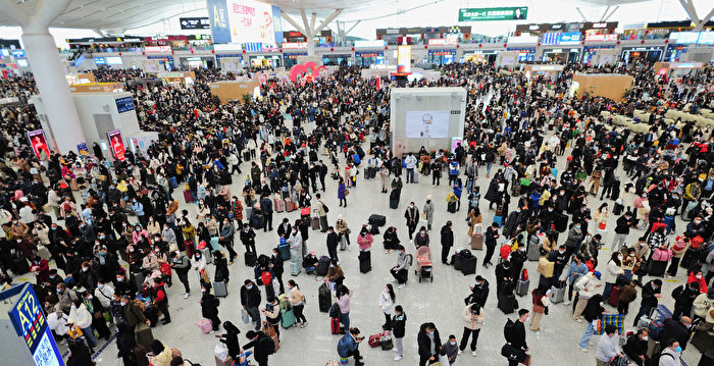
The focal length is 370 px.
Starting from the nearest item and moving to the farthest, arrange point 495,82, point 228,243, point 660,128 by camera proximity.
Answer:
point 228,243 → point 660,128 → point 495,82

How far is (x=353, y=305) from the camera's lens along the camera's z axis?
316 inches

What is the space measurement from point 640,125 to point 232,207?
20.9m

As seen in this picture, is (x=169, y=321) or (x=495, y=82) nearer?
(x=169, y=321)

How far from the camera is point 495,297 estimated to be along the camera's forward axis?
8.15m

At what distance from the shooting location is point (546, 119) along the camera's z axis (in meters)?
22.8

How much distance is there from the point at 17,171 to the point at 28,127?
237 inches

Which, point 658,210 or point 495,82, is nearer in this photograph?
point 658,210

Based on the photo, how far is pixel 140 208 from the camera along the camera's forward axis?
36.6 ft

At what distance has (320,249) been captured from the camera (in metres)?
10.4

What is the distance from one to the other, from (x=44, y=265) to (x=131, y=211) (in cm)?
442

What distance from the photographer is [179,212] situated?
12.9 m

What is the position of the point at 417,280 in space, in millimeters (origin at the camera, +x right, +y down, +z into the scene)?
(1447, 2334, 8758)

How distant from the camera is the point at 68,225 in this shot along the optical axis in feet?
33.6

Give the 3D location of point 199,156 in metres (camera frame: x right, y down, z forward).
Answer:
(-6.86, -1.15, 16.00)

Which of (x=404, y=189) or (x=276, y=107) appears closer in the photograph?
(x=404, y=189)

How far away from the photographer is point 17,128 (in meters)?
20.7

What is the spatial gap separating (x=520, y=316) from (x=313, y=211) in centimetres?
739

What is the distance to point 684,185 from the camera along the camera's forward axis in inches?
445

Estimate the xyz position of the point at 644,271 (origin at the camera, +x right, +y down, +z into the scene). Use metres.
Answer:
(6.14, 1.90, 7.85)

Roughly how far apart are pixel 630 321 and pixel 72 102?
22.9 metres

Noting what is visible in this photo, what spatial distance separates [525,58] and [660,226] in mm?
56390

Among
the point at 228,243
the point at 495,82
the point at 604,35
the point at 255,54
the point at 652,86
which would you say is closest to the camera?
the point at 228,243
